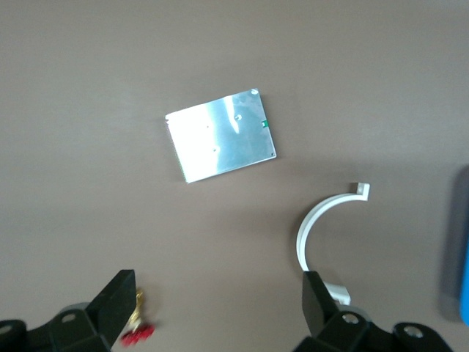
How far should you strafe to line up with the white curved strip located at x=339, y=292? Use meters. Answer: 0.170 meters right
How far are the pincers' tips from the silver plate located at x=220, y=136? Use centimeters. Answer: 25.8 centimeters
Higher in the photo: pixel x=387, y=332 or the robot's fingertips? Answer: the robot's fingertips
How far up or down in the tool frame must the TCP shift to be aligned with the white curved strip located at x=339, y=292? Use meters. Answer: 0.139 meters down
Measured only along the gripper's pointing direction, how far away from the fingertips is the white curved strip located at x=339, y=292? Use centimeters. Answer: 26.6 centimeters
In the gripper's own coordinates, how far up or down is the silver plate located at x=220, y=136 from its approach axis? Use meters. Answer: 0.101 meters up
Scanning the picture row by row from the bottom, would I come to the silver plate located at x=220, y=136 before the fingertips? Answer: no
